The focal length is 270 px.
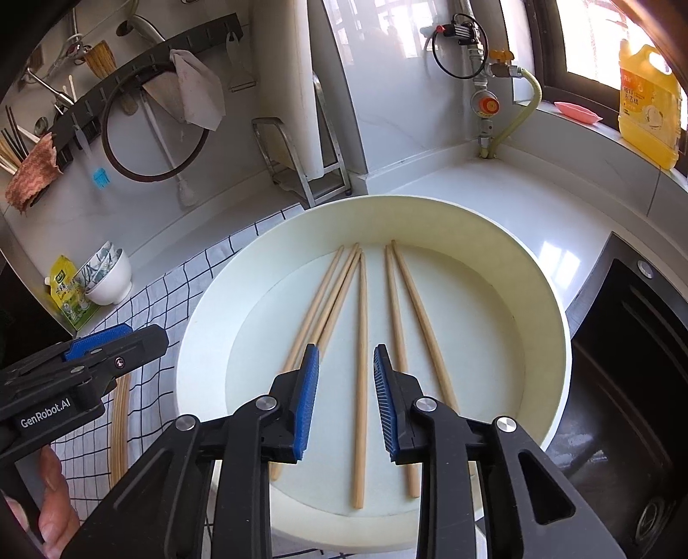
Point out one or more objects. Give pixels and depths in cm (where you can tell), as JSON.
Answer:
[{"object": "black hob", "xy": [624, 366]}, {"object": "single chopstick", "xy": [361, 301], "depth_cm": 23.7}, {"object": "tray", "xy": [430, 202], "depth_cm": 23.4}]

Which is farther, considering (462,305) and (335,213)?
(335,213)

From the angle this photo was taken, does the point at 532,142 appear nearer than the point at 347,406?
No

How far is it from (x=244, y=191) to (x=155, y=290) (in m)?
0.30

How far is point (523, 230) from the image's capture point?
0.29 metres

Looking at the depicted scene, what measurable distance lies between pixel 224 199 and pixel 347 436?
0.55 m

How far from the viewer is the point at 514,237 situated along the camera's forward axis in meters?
0.18

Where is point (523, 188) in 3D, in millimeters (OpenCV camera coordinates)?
(312, -183, 359)

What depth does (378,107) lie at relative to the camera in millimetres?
325

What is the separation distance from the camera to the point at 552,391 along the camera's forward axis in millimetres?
109

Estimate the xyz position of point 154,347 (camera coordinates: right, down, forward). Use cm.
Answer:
(-10.6, 3.0, 11.6)

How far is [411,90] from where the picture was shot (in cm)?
32.6

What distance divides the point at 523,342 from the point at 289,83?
0.40 meters

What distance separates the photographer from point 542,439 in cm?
8.8

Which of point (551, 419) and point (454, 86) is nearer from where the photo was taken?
point (551, 419)

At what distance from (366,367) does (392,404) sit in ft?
0.39

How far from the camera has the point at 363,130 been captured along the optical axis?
1.116ft

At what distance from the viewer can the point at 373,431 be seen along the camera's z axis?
0.17m
